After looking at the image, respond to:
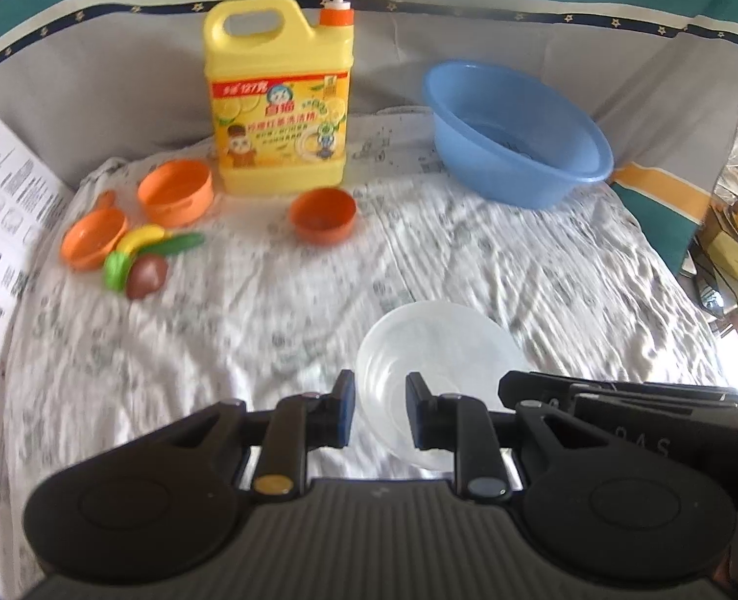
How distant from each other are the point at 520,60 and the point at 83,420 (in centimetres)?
71.7

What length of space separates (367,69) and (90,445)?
0.556 meters

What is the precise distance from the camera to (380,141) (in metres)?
0.453

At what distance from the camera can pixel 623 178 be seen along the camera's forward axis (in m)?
0.530

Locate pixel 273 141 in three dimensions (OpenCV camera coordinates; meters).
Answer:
(-0.102, -0.166, 0.349)

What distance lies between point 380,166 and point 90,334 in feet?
1.258

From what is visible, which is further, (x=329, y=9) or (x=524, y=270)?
(x=524, y=270)

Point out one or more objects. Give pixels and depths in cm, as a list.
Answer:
- wrinkled white cloth (277, 320): 30.7 cm
- yellow detergent jug (277, 120): 33.0 cm
- blue basin (514, 134): 52.1 cm
- orange bowl (322, 215): 36.8 cm

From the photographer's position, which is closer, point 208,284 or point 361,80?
point 208,284

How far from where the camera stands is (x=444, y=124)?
1.267 feet

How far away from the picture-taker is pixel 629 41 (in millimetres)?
365

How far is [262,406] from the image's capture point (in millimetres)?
261

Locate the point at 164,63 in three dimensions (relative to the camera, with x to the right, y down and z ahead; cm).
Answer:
(-28.6, -32.2, 36.4)

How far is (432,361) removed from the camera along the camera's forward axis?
0.577 feet

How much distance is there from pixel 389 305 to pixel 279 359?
0.109 m

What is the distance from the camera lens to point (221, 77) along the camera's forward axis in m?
0.281

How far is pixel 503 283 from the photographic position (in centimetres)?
35.4

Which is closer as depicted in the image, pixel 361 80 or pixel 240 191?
pixel 240 191
